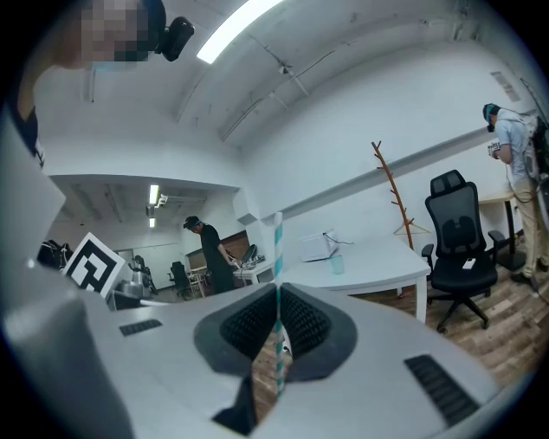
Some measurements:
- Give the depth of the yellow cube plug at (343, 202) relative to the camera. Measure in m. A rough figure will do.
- not in this picture
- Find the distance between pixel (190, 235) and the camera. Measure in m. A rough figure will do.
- around 4.6 metres
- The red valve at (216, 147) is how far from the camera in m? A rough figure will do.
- not in the image
